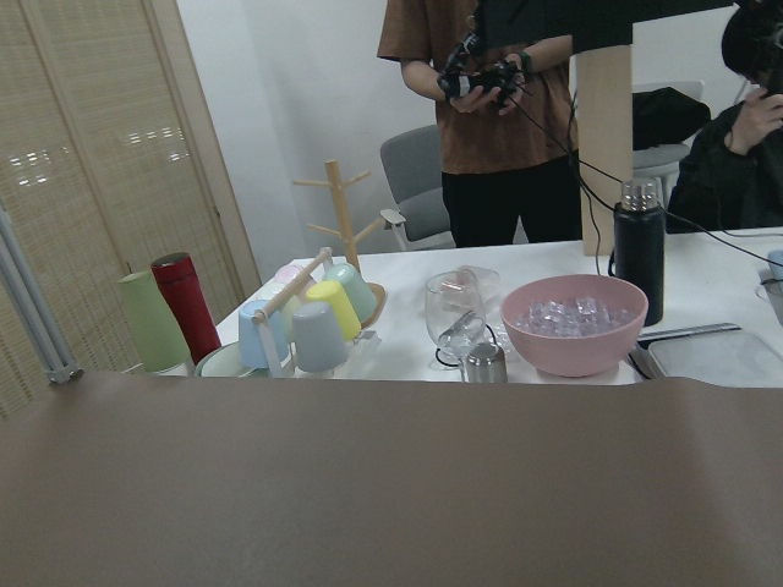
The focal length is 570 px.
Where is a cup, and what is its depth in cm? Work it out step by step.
Pixel: (322, 349)
Edges: (314, 301), (324, 371)
Span in the image = √((324 − 314)² + (371 − 301)²) = 71 px
True span ≈ 9.9 cm
Depth = focal length × true span ÷ span in the image = 570 × 9.9 ÷ 71 = 79.5 cm
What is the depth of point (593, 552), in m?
0.43
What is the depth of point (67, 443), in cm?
70.7
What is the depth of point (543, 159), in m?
1.46
